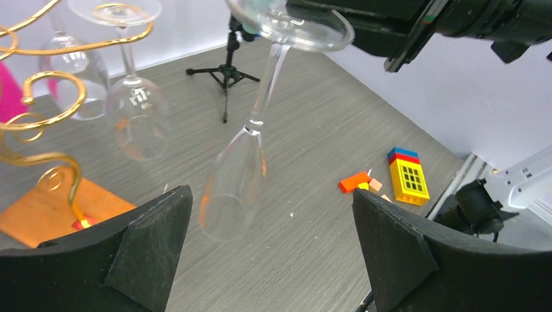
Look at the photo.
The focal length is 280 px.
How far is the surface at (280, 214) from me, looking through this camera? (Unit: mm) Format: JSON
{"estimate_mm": 538}

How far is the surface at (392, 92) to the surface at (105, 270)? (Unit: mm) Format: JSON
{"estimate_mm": 904}

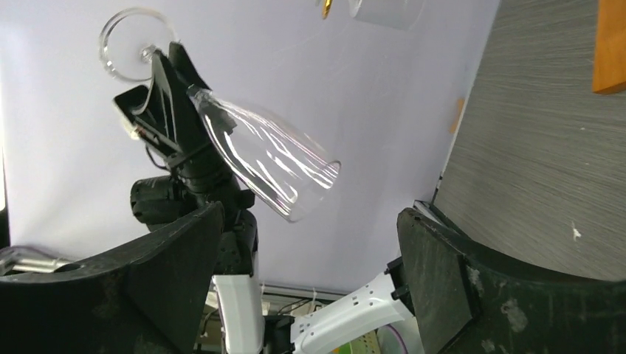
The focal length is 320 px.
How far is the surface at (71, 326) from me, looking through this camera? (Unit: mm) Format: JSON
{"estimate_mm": 58}

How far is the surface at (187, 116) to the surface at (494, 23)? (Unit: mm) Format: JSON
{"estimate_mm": 597}

